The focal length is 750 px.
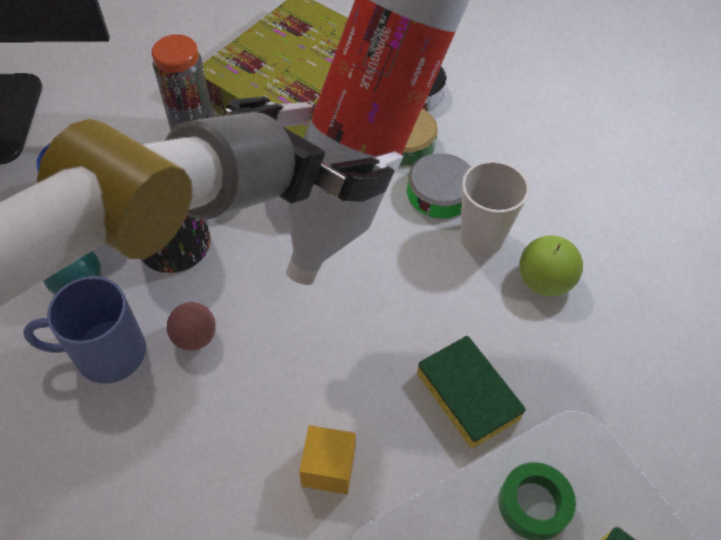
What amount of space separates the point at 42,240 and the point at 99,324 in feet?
1.67

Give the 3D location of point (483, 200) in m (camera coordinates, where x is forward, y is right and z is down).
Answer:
(0.906, 0.146, -0.084)

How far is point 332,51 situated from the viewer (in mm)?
1023

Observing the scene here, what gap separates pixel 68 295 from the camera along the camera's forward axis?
774 millimetres

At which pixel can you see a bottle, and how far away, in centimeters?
(375,88), 61.1 centimeters

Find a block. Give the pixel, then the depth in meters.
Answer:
(327, 459), 0.719 meters

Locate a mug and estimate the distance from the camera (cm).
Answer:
[91,318], 82.8 cm

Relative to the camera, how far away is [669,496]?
75.6cm

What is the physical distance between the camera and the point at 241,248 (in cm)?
91.0

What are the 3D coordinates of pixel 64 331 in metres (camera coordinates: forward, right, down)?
(0.785, -0.318, 0.066)

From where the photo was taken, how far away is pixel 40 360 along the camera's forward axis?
2.696 feet

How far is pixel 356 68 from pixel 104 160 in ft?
0.91

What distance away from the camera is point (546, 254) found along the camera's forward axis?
837 millimetres

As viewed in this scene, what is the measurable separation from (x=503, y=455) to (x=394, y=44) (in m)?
0.33

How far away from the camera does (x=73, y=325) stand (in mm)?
807

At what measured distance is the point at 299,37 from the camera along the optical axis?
3.404 feet
